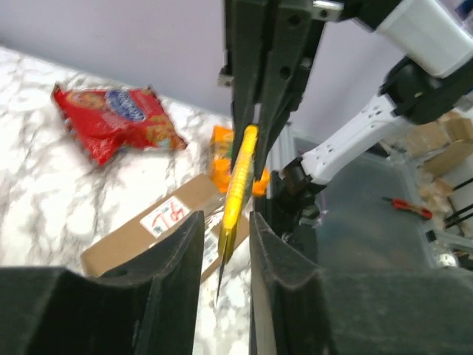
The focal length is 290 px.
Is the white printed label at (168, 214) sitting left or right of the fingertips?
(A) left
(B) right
A
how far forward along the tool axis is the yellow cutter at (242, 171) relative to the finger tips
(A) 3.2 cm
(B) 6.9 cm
A
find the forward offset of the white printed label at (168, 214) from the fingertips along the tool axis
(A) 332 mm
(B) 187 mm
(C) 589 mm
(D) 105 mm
B
